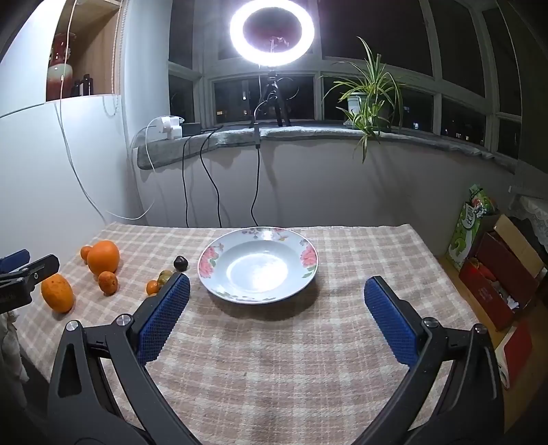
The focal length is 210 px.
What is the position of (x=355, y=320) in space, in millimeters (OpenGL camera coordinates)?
(100, -131, -229)

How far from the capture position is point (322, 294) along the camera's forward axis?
278 millimetres

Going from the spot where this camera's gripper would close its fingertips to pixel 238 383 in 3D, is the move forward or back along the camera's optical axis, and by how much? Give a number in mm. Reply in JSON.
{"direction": "forward", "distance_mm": 34}

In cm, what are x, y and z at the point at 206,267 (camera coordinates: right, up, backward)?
(-10.4, -7.7, -30.0)

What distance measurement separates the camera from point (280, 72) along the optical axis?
1.06 meters

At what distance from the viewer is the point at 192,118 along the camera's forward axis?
3.769ft

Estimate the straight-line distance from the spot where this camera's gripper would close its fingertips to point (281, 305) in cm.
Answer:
15.9

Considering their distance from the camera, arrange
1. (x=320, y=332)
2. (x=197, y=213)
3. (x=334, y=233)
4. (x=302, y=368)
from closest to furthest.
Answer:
(x=302, y=368)
(x=320, y=332)
(x=334, y=233)
(x=197, y=213)

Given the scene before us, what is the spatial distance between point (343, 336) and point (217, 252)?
0.760ft

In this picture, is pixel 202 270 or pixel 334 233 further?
pixel 334 233

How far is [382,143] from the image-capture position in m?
0.51

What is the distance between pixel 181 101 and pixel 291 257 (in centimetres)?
116.1

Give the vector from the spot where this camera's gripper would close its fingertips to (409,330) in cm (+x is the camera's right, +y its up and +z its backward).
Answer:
(4.9, -0.6, 7.0)

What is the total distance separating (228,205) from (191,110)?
87.2 cm

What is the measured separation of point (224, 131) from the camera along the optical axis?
55.1 cm

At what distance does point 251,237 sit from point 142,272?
21.9cm

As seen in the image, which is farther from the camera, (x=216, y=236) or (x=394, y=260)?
(x=216, y=236)

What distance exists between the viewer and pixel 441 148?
0.49m

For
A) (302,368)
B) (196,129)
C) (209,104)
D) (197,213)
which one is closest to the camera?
(302,368)

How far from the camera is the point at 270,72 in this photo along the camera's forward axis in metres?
0.56

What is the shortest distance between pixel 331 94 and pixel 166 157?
1023 mm

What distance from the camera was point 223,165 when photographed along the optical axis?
583 mm

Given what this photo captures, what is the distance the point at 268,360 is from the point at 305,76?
1.38 m

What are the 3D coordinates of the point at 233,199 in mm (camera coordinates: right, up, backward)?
(-128, 52, -628)

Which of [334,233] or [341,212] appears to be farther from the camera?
[341,212]

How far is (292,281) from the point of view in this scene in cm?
28.3

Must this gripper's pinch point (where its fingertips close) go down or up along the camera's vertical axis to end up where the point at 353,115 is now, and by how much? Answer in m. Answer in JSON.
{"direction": "up", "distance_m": 0.271}
